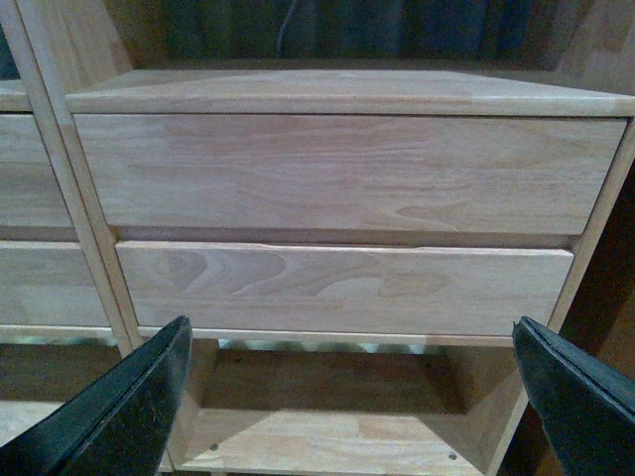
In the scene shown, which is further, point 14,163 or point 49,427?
point 14,163

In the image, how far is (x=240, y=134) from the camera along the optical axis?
396 mm

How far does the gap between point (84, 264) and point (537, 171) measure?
21.19 inches

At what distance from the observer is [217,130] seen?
39.5cm

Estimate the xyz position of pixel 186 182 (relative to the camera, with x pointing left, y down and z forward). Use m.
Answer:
(0.143, -0.065, 0.430)

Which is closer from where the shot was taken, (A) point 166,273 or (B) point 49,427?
(B) point 49,427

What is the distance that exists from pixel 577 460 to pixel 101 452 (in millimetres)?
91

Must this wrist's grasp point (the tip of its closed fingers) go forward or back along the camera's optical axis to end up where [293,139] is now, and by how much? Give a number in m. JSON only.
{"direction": "forward", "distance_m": 0.294}

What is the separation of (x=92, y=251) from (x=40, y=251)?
7.1cm

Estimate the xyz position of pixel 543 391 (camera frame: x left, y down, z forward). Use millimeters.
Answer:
(-51, 34, 88)

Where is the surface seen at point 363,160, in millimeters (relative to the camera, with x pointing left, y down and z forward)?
(-47, -84, 402)

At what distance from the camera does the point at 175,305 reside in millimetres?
531

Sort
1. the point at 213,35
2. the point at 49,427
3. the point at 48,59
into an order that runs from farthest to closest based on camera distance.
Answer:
the point at 213,35
the point at 48,59
the point at 49,427

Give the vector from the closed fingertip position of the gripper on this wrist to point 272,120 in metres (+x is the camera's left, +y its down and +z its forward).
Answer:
(0.052, -0.142, 0.286)

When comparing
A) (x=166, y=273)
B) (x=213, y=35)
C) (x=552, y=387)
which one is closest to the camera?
(x=552, y=387)

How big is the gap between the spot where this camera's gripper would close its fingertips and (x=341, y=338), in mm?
453

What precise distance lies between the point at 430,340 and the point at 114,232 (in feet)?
1.406

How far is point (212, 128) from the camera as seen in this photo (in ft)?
1.294

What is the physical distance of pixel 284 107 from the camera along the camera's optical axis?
37.9cm

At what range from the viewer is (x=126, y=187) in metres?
0.438

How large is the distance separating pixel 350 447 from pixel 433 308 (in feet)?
1.445

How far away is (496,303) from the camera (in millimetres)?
491

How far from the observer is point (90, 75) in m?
0.429

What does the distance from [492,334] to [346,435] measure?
43.5 cm

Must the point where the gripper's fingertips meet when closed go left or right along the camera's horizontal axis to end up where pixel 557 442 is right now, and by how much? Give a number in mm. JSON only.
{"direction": "right", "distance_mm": 44}

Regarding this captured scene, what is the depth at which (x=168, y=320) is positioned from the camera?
547mm

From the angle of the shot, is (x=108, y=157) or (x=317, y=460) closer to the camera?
(x=108, y=157)
